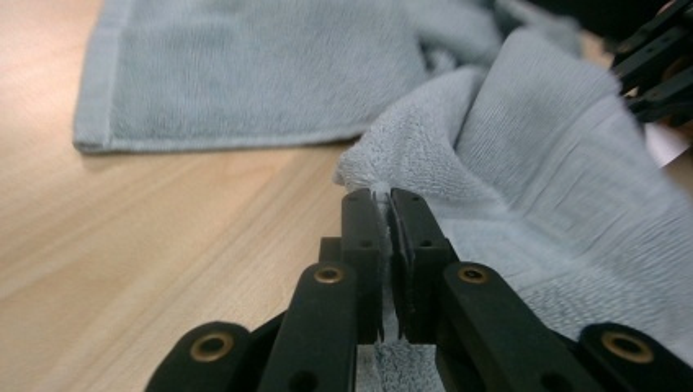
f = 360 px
> From this vantage point, how far off is the spot at (156,165)? Use cm. Leave out the unit.
16.9
> The spot at (649,98) vs the spot at (461,170), which is nearer the lens?
spot at (461,170)
> At which pixel can you see the towel, and how far away, in cm?
(523,147), 17.4 cm
